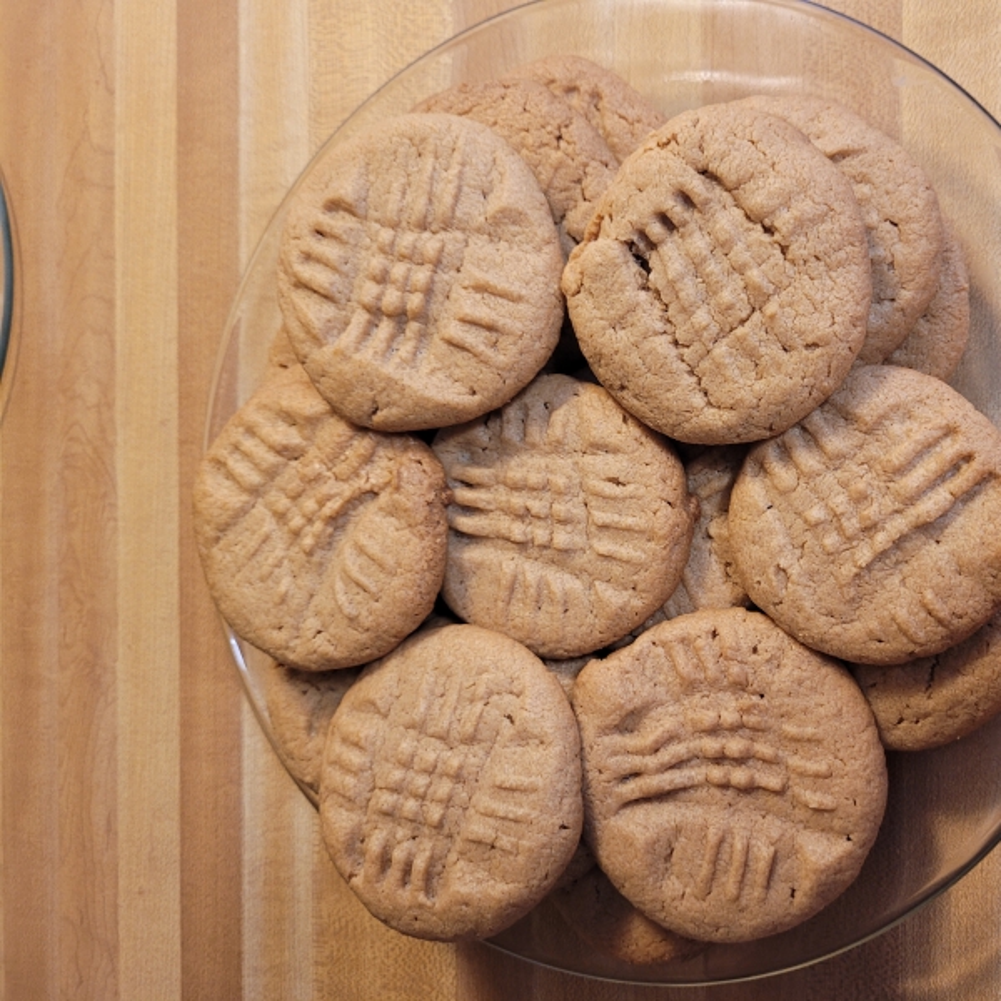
The round cookie @ (723, 279) — how wide is it in reality?
A. 4 cm
B. 26 cm
C. 7 cm
D. 13 cm
Answer: C
How wide is the stack of cookies @ (609, 511) from the gripper's point of view?
A. 37 cm
B. 18 cm
Answer: B
